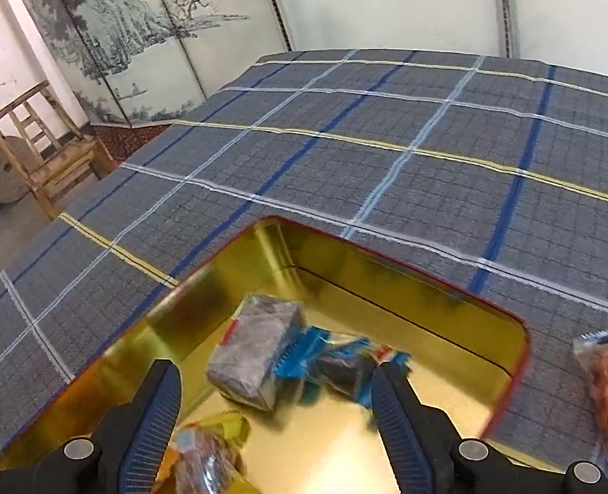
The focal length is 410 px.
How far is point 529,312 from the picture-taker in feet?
0.70

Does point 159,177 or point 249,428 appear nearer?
point 249,428

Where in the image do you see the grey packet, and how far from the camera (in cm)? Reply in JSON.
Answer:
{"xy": [252, 358], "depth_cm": 20.5}

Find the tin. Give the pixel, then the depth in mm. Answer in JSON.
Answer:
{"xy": [471, 302], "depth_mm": 177}

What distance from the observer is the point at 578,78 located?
0.41 meters

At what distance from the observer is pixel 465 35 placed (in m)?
0.63

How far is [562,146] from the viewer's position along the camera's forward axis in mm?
317

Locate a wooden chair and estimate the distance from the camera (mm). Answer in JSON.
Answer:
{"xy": [45, 154], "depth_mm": 1794}

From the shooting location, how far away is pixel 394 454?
9.3 centimetres

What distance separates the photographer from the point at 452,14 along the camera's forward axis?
0.61 metres

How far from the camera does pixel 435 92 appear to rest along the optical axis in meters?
0.44

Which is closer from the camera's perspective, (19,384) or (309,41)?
(19,384)

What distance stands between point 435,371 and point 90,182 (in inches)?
83.12

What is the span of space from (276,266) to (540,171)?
22.9 centimetres

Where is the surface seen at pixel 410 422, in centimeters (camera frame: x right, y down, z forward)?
(2.5, 4.0, 8.7)

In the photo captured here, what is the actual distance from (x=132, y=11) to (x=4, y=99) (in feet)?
6.13

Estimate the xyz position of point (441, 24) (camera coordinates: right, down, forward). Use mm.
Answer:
(255, -403, 641)

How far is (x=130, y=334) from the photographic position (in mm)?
213

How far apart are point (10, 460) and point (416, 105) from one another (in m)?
0.48

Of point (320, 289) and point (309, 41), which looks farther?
point (309, 41)
